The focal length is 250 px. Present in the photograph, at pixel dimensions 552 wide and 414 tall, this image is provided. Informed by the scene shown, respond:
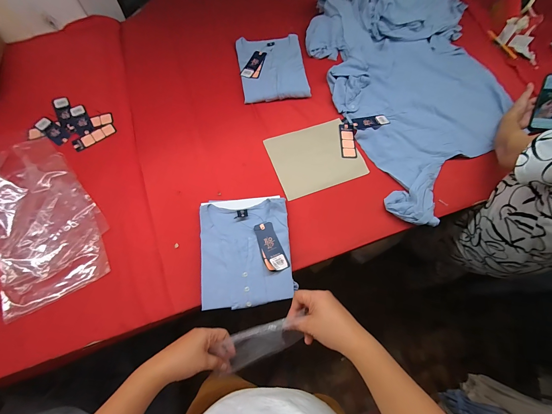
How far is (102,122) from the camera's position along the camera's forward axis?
0.752 metres

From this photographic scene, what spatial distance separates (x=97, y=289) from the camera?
1.865ft

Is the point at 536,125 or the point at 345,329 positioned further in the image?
the point at 536,125

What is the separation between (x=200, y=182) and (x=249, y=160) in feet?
0.500

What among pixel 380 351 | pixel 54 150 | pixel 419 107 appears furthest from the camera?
pixel 419 107

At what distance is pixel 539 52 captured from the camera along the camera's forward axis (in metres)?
0.904

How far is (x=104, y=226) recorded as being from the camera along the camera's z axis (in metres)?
0.627

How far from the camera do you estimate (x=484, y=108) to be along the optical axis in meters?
0.799

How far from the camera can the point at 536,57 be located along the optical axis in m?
0.895

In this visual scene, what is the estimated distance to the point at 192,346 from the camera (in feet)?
1.445

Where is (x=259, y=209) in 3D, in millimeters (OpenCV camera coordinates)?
(-41, 6, 629)

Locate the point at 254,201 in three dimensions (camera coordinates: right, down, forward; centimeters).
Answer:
(-5.6, -1.5, 64.2)

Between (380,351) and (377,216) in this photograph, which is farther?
(377,216)

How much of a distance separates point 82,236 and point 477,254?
3.623ft

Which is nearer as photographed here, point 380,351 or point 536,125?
point 380,351

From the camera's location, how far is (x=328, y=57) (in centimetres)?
87.0

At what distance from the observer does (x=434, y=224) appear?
2.084 ft

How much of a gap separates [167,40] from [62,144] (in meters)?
0.498

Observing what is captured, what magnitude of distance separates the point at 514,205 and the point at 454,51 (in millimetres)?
606

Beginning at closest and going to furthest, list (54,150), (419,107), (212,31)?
1. (54,150)
2. (419,107)
3. (212,31)

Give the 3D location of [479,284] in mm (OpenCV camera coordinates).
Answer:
(965, 366, 1168)

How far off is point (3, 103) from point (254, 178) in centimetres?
81.8

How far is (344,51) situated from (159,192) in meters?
0.776
